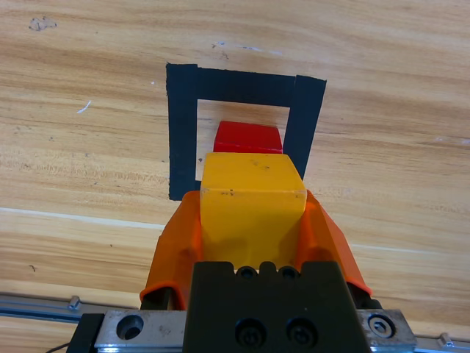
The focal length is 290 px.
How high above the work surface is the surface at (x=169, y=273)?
0.128 m
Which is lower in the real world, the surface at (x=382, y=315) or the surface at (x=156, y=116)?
the surface at (x=156, y=116)
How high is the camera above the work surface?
0.194 m
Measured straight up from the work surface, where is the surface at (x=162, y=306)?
0.138 m
